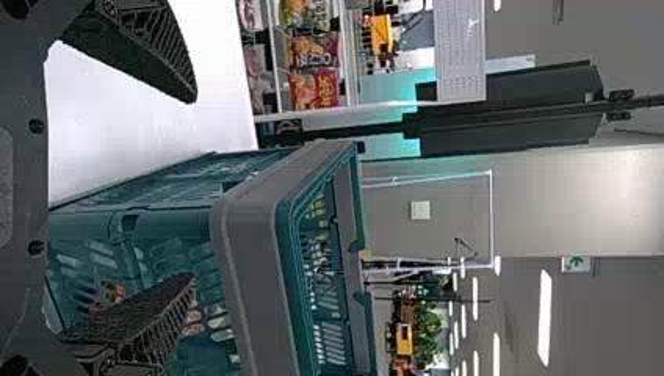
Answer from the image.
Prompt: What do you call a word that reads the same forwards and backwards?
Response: A word that reads the same both ways is called a palindrome.

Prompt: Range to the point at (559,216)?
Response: 2.1 m

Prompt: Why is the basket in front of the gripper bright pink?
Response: It isn't pink; it's teal with grey.

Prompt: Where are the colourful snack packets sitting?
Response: They are on the shelves of a rack in the background.

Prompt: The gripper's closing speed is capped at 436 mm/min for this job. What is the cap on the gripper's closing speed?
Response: The gripper's closing speed is capped at 436 mm/min.

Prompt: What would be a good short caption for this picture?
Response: Shopping basket seen from a robot gripper

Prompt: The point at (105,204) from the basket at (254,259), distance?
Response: 0.2 m

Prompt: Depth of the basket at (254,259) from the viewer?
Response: 0.2 m

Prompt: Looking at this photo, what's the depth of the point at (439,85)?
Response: 1.4 m

